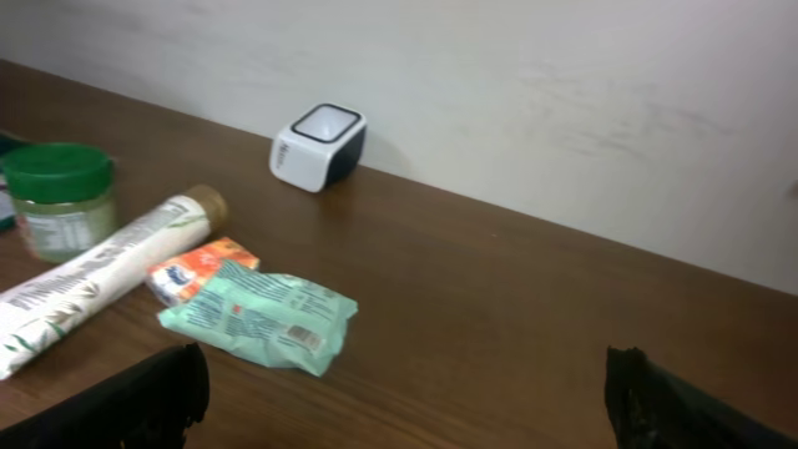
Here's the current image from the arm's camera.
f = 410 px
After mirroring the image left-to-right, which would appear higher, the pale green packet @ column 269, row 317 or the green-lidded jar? the green-lidded jar
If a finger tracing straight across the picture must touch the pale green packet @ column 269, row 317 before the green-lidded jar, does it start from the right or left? right
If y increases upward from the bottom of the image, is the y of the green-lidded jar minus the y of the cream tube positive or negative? positive
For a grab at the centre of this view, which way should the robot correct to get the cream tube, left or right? left
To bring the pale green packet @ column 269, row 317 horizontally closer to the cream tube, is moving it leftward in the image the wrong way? no
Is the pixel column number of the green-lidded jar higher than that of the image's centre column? no
